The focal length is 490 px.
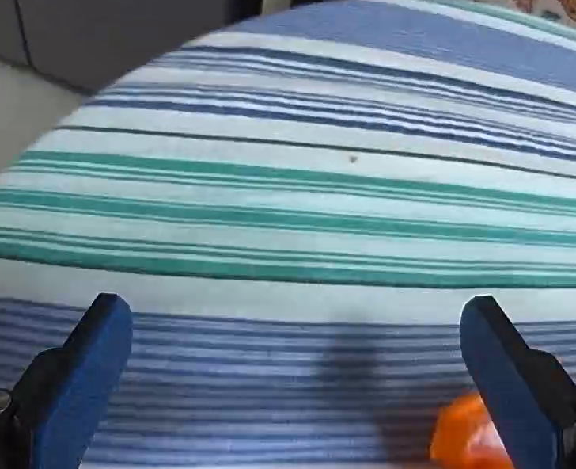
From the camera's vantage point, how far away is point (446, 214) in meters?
0.189

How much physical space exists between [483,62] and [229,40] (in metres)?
0.144

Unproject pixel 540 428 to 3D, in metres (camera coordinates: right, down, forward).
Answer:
(0.044, 0.036, 0.074)

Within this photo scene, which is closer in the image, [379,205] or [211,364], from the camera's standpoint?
[211,364]

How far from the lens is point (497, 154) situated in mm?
212

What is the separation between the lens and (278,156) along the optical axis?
190 millimetres

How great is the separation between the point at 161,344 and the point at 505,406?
0.099m

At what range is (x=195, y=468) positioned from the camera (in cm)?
12.7

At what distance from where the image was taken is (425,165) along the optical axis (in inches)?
7.88

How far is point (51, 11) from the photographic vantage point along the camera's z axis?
67.2cm

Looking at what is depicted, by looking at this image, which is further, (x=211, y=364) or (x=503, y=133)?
(x=503, y=133)

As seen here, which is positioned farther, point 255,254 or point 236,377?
point 255,254

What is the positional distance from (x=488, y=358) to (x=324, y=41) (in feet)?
0.608

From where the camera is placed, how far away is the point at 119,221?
164 millimetres

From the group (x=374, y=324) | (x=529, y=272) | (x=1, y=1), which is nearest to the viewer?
(x=374, y=324)

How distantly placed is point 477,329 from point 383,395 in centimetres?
5.1

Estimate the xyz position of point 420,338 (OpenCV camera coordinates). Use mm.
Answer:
(44, 36, 159)

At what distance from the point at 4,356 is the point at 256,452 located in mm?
82

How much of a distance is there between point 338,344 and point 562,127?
0.181 m

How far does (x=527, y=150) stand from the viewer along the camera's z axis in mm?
218

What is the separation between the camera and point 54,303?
14.4 centimetres

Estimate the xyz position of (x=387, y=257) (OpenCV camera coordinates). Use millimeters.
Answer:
(36, 9, 174)

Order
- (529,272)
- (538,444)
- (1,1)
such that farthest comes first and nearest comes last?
1. (1,1)
2. (529,272)
3. (538,444)
